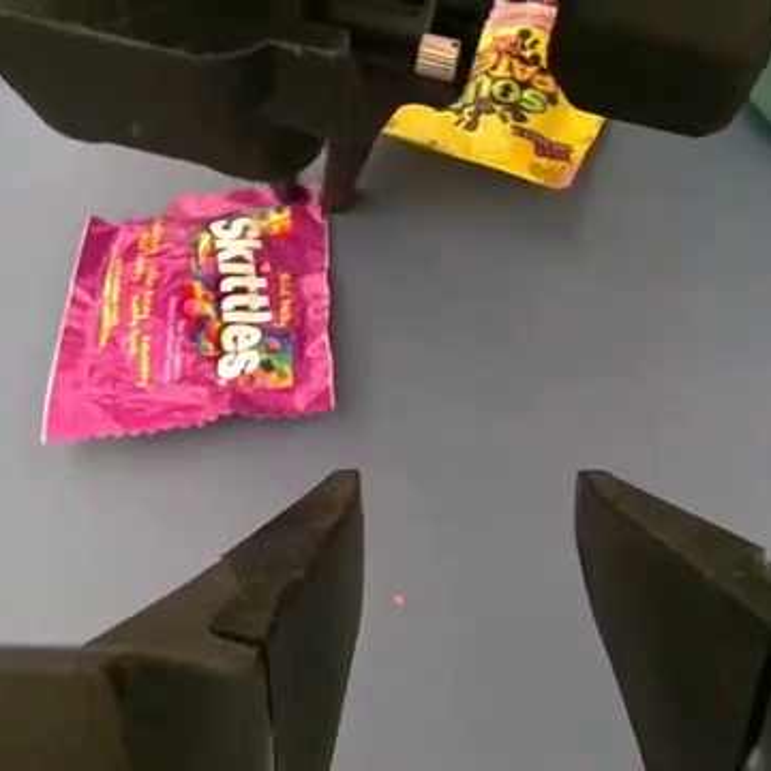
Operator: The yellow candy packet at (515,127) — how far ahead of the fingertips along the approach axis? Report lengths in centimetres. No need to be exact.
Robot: 12 centimetres
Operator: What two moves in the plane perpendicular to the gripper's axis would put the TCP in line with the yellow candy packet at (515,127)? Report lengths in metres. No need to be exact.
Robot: Right: 0.02 metres / up: 0.06 metres
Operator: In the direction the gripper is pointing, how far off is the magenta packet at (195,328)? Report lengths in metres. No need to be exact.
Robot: 0.09 metres
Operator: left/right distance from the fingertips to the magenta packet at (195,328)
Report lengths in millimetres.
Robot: Left: 70 millimetres
